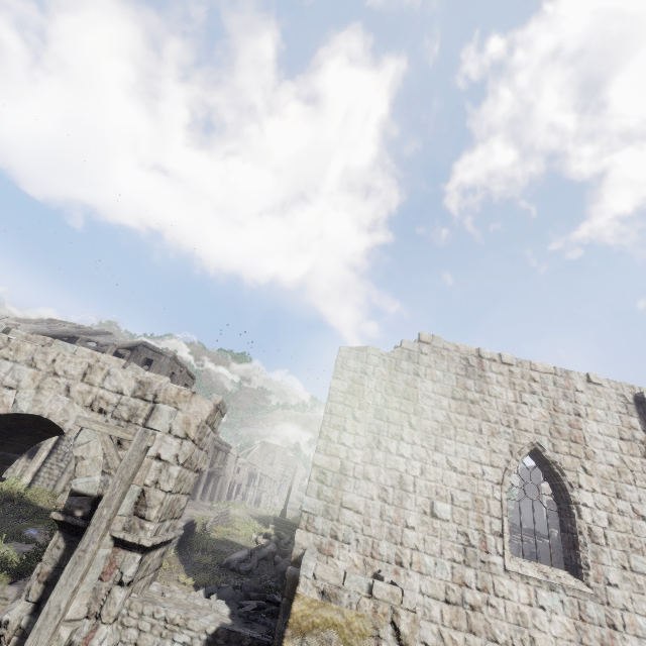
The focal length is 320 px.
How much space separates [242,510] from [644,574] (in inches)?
1128

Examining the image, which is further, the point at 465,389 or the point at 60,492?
the point at 60,492

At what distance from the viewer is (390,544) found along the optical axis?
807 centimetres

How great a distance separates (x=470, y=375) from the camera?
10.5 m

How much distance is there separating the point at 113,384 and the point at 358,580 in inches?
302

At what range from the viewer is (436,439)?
30.8ft

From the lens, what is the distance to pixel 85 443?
798 centimetres

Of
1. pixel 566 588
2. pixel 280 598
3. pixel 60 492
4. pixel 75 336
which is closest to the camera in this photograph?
pixel 566 588

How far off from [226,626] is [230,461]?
36260mm

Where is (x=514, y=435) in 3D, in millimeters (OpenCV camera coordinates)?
(5677, 3340, 9586)

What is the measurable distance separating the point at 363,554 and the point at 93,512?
254 inches

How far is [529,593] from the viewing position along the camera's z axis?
777 cm

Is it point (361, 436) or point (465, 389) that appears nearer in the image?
point (361, 436)

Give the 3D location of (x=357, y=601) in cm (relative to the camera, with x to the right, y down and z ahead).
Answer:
(59, 471, 547)

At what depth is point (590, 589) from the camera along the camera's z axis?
7.83m

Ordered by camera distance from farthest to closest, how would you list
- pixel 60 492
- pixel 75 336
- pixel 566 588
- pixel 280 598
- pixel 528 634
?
1. pixel 75 336
2. pixel 60 492
3. pixel 280 598
4. pixel 566 588
5. pixel 528 634

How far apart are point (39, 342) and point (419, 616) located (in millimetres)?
11357

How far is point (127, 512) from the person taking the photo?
295 inches

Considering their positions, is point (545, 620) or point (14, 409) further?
point (14, 409)

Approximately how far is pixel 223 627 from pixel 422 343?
902cm

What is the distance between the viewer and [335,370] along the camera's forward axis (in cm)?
989

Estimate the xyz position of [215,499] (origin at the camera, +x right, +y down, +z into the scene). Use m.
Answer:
(-10.27, 16.83, 30.86)

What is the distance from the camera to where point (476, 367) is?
34.8 feet
